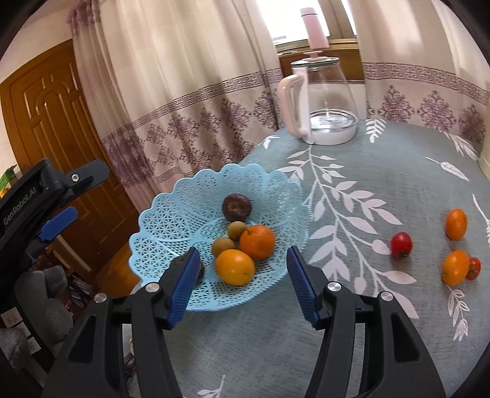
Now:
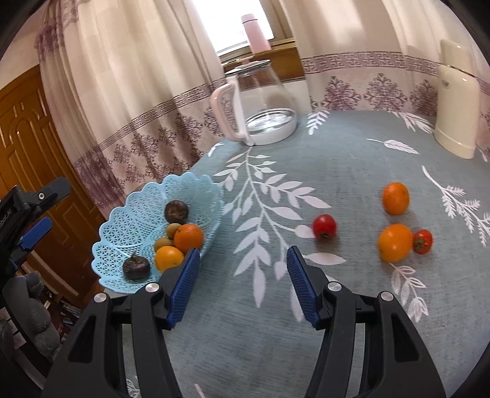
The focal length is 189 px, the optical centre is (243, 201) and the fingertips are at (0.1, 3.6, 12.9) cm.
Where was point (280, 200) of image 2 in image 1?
[353, 210]
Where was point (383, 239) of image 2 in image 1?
[448, 263]
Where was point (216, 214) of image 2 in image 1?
[289, 217]
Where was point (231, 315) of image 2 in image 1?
[308, 335]
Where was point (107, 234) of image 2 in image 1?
[148, 224]
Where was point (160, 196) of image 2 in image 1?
[215, 185]
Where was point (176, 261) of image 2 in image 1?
[248, 271]
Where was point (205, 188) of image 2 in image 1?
[275, 185]
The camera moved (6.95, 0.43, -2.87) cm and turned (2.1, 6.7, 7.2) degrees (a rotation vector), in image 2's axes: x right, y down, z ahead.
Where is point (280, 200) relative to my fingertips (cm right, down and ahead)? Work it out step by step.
Match in image 1: (353, 210)
Lens distortion: too large to triangulate
Estimated depth ≈ 26.6 cm
Right of the camera = (x - centre x) × depth / focal length = (280 - 243) × 26.6 / 189 = 5.2 cm
Down from the camera = (y - centre y) × depth / focal length = (200 - 201) × 26.6 / 189 = -0.1 cm
Offset = (right, down, depth) - fingertips = (5.2, -0.1, 26.6) - (0.1, 3.6, 12.9) = (5.1, -3.7, 13.7) cm
Between the fingers? no
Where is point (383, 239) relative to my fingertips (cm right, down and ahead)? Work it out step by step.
Match in image 1: (448, 263)
Lens distortion: too large to triangulate
Estimated depth ≈ 14.3 cm
Right of the camera ≈ 13.6 cm
Down from the camera ≈ 3.7 cm
Offset = (right, down, depth) - fingertips = (13.6, 3.7, 14.3) - (0.1, 3.6, 12.9) = (13.5, 0.1, 1.4) cm
Between the fingers? no
